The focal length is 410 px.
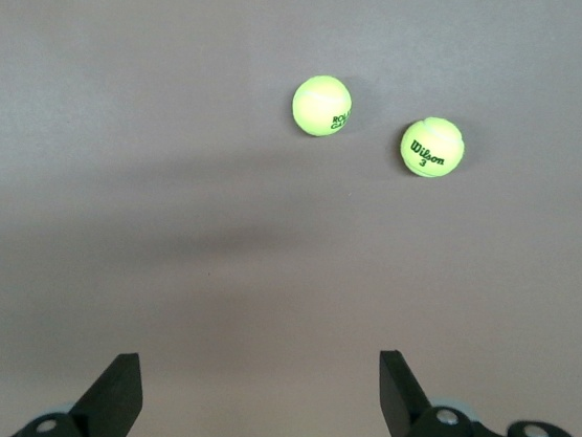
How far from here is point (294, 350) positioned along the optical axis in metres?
0.592

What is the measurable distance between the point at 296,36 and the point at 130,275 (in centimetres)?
39.6

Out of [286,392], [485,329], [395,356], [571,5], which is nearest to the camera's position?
[395,356]

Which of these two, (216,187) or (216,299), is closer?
(216,187)

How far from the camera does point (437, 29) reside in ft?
1.520

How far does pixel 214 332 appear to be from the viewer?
1.952 ft

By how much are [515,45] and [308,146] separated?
26.5cm

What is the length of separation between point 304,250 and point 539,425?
454mm

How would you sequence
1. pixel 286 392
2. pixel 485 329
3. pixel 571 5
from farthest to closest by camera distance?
pixel 286 392
pixel 485 329
pixel 571 5

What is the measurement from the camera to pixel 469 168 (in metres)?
0.503

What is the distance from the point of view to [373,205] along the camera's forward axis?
526 millimetres

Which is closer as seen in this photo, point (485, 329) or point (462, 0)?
point (462, 0)

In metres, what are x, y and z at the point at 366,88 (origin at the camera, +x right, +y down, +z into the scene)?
(0.092, -0.157, 0.487)

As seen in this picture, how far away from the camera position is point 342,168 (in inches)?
20.32

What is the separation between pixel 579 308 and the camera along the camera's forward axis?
54.0 centimetres

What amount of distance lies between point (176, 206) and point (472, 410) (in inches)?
20.35

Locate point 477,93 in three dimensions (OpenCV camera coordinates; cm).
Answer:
(22.2, -14.9, 47.9)

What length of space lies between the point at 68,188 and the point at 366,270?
16.73 inches

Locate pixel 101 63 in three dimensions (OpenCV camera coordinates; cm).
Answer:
(-24.1, -19.7, 50.4)

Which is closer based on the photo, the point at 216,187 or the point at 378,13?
the point at 378,13

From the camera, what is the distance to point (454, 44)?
1.529ft

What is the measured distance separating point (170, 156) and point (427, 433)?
49.0 centimetres

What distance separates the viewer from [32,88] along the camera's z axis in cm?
52.0
